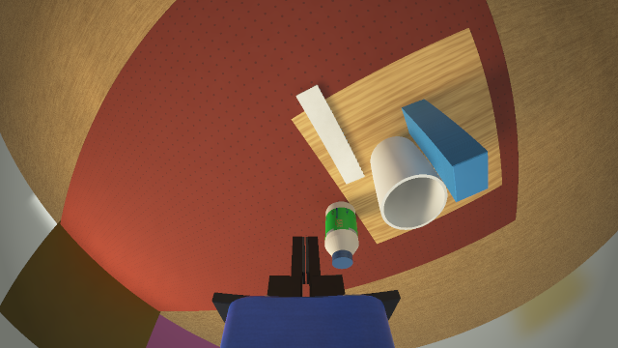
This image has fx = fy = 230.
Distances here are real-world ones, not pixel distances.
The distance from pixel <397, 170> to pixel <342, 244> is 0.137 metres.
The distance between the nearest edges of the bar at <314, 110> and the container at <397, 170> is 0.015 metres.
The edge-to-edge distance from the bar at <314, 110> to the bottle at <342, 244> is 0.040 metres.
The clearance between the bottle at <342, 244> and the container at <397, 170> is 0.067 metres.
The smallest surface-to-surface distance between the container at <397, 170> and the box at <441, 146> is 0.005 metres.
